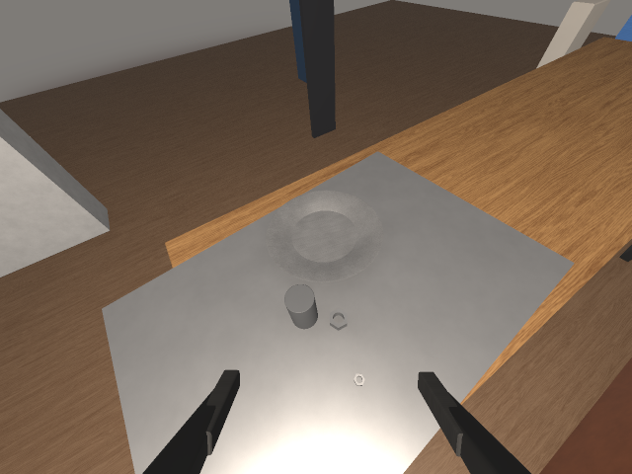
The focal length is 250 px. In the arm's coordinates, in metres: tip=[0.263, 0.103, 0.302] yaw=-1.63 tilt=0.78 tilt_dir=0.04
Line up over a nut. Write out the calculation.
Nut: pixel (357, 383)
Where the gripper would land, going straight down: (334, 405)
Error right in the image: about 0.031 m
Error up in the image: about 0.023 m
Image right, in the arm's axes = (cos(yaw), sin(yaw)) = (cos(-1.63), sin(-1.63)) = (-0.059, -0.998)
Image up, in the arm's axes = (-sin(yaw), cos(yaw)) = (0.998, -0.059)
Move = error right * image right + error up * image up = 0.031 * (-0.059, -0.998) + 0.023 * (0.998, -0.059) = (0.021, -0.032) m
Target = tip + move = (0.263, 0.103) + (0.021, -0.032) = (0.284, 0.071) m
Distance to move = sqrt(0.021^2 + (-0.032)^2) = 0.038 m
Lined up to begin with (within 0.02 m)? 0.038 >= 0.02, so no
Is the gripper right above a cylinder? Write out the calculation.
Cylinder: pixel (301, 306)
Where the gripper would land, going straight down: (334, 405)
Error right in the image: about -0.039 m
Error up in the image: about 0.104 m
Image right, in the arm's axes = (cos(yaw), sin(yaw)) = (cos(-1.63), sin(-1.63)) = (-0.059, -0.998)
Image up, in the arm's axes = (-sin(yaw), cos(yaw)) = (0.998, -0.059)
Move = error right * image right + error up * image up = -0.039 * (-0.059, -0.998) + 0.104 * (0.998, -0.059) = (0.106, 0.033) m
Target = tip + move = (0.263, 0.103) + (0.106, 0.033) = (0.369, 0.136) m
Distance to move = sqrt(0.106^2 + 0.033^2) = 0.111 m
Lined up (within 0.02 m)? 0.111 >= 0.02, so no
